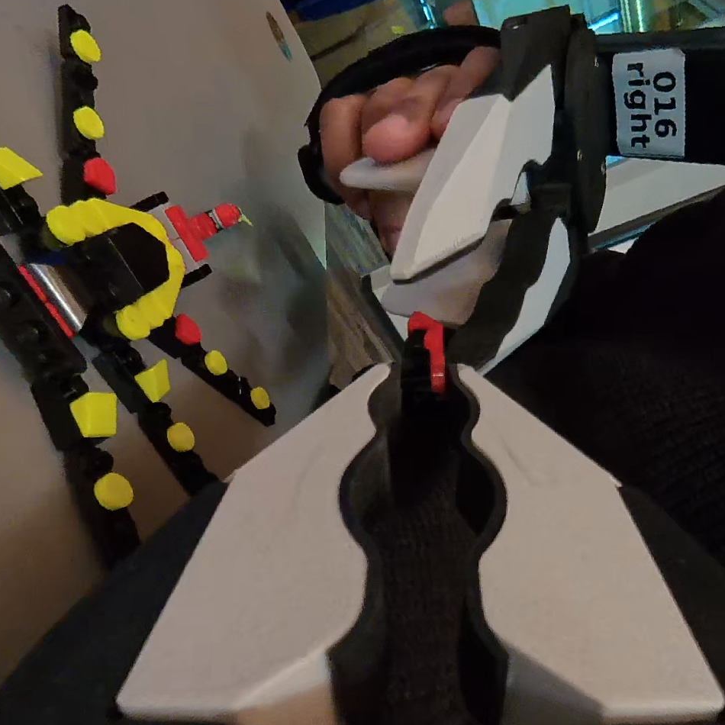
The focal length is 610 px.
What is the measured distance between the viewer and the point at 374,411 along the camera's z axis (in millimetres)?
114

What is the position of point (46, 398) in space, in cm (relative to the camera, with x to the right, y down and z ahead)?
(-6.6, 0.9, 14.0)

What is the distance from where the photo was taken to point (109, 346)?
0.16m

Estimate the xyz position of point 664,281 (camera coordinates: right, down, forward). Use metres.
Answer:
(0.144, -0.037, 0.279)

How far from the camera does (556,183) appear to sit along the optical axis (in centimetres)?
22.9

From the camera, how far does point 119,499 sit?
0.447 ft

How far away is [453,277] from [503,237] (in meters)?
0.03

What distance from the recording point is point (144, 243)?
0.16 meters

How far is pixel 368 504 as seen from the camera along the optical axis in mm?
98

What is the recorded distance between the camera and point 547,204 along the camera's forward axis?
227mm

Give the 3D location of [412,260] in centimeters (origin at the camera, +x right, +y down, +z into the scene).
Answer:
(1.3, -2.4, 15.0)

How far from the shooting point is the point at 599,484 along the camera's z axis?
0.09 metres

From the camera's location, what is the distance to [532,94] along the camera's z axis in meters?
0.19
